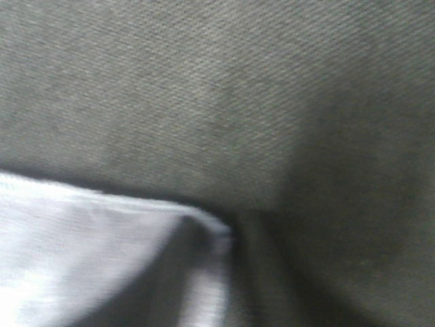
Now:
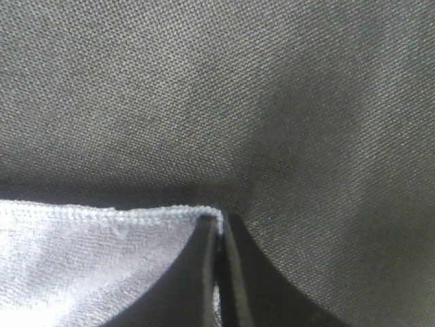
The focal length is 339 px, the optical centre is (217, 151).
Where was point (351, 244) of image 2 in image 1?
out of view
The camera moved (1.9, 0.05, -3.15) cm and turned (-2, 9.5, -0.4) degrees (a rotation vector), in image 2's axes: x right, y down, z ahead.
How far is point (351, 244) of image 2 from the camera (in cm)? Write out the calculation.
In image 1: out of view, so can't triangulate
Depth: about 17.8 cm
